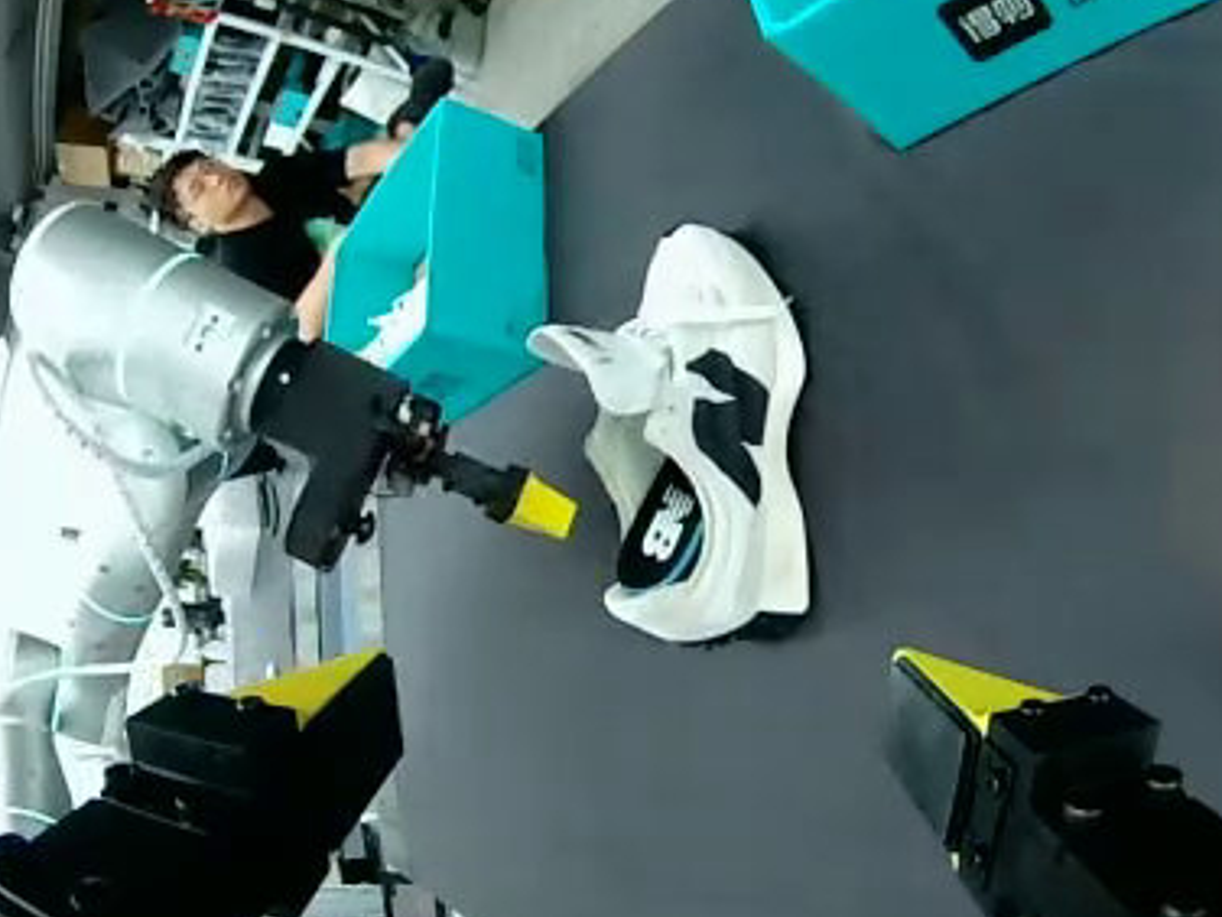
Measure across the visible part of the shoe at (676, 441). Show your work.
Actual span ≈ 13.5 cm
Opposite edges: (596, 464), (796, 408)
Apparent span = sqrt((796 - 596)^2 + (464 - 408)^2) = 208 px
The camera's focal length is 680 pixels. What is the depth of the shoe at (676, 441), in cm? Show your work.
Distance from the camera = focal length * actual span / apparent span = 680 * 13.5 / 208 = 44.1 cm
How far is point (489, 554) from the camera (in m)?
0.725
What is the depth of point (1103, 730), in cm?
6.0
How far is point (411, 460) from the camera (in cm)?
34.9
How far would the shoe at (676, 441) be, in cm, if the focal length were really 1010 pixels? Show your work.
Distance from the camera = focal length * actual span / apparent span = 1010 * 13.5 / 208 = 65.6 cm
